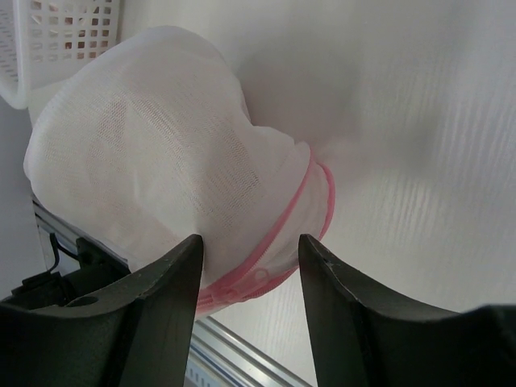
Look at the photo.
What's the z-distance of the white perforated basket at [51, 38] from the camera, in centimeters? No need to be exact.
26 centimeters from the camera.
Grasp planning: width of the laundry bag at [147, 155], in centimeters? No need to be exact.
My estimate is 15 centimeters.
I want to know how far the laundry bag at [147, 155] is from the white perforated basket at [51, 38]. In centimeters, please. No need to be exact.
Estimated: 20 centimeters.
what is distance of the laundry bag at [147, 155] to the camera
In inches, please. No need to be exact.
Its depth is about 6 inches.
